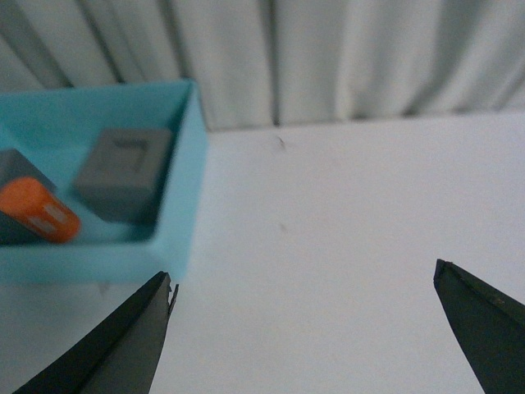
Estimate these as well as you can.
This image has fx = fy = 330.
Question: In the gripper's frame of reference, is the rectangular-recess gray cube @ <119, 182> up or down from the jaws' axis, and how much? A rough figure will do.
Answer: 89 mm down

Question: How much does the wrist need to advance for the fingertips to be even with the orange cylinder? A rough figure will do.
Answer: 227 mm

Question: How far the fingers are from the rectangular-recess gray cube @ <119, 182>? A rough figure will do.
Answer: 302 mm

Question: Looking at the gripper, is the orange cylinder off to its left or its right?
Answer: left

